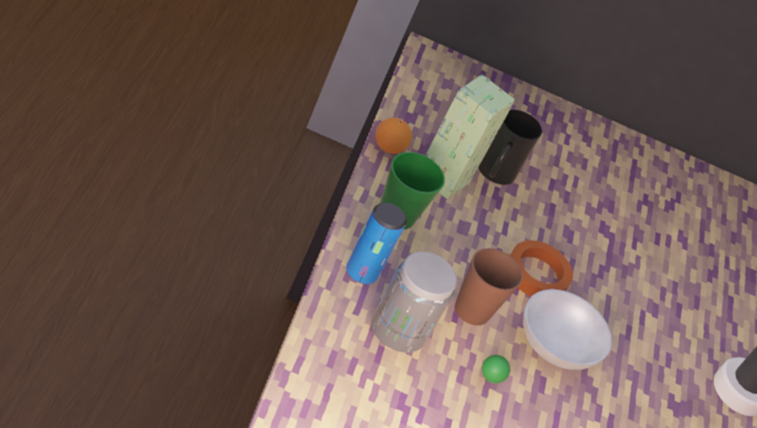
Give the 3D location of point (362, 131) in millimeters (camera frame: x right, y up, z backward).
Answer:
(-32, 169, -2641)

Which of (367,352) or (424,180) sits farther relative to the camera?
(424,180)

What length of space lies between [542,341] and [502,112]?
1.218 ft

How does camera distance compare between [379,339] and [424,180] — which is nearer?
[379,339]

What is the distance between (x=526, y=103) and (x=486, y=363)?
0.691 metres

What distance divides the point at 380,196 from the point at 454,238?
13.9cm

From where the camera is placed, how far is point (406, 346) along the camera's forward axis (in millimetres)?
1872

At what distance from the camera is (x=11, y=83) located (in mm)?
3191

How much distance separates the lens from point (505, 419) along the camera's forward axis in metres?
1.868

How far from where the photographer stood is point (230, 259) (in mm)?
3036

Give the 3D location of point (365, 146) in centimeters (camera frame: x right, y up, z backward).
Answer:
(-2.2, 11.4, -217.8)

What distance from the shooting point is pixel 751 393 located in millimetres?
2027

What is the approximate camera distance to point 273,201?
321.5 cm

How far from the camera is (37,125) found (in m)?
3.123

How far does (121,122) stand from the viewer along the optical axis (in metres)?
3.227

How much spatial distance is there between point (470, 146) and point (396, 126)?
0.146 meters

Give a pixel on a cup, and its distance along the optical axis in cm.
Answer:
(487,285), 189.9 cm

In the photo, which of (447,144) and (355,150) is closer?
(447,144)
